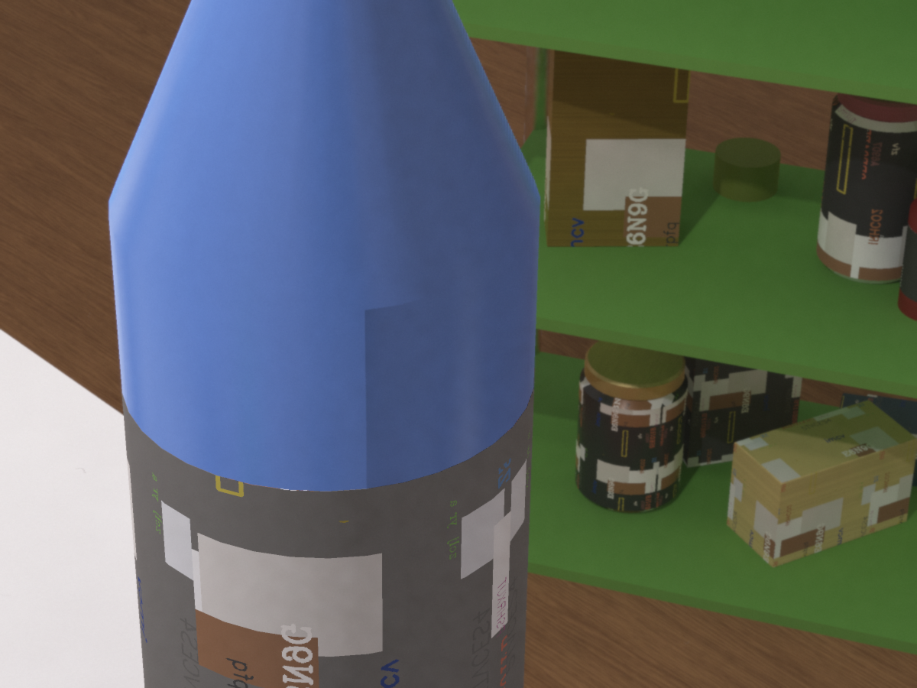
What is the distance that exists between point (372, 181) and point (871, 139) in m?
1.30

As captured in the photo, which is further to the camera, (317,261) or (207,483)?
(207,483)

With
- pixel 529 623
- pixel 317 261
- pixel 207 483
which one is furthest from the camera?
pixel 529 623

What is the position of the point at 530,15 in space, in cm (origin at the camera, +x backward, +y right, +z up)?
(-156.5, 4.9, 22.1)

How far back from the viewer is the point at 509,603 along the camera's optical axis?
437 mm

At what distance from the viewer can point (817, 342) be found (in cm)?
163.1

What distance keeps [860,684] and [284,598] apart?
51.73 inches

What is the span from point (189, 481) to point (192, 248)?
46 mm

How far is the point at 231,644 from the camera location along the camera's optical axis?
421 millimetres

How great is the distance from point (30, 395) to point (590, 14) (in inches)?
36.63

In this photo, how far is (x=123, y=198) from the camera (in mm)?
399

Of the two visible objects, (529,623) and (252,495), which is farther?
(529,623)

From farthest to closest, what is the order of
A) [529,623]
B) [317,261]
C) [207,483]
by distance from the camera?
[529,623] → [207,483] → [317,261]

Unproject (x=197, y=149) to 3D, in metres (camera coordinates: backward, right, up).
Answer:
(-0.382, -0.043, 0.032)

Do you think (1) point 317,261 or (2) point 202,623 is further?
(2) point 202,623

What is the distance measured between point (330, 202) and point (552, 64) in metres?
1.32

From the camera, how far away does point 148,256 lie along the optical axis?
38.9 cm

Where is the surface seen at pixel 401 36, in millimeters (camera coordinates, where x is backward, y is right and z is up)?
(-377, -9, 50)

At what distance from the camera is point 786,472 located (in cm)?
173.8

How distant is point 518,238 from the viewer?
1.302 feet

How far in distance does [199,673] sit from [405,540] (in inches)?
2.04

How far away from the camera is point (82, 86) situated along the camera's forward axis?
2480mm

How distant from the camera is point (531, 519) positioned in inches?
71.53
